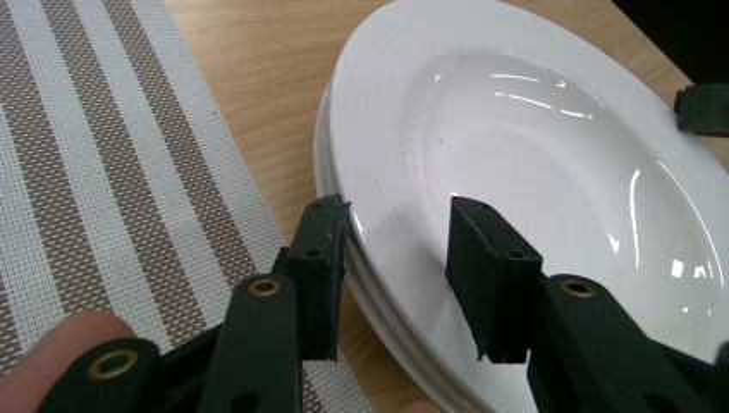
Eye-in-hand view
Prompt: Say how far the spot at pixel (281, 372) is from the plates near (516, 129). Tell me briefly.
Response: 18.5 centimeters or so.

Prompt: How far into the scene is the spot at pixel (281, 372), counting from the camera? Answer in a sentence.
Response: That's 5.2 centimeters.

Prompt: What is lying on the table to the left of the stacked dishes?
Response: A striped woven placemat is lying on the table beside the stacked dishes.

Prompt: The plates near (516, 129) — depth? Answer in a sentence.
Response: I'd estimate 19.9 centimeters.

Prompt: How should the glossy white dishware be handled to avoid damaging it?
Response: It should be gripped firmly but gently at the rim and set down softly, as it may chip or break.

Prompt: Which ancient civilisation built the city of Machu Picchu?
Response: Machu Picchu was built by the Inca civilisation.

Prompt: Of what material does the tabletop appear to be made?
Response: Light-coloured wood or wood laminate

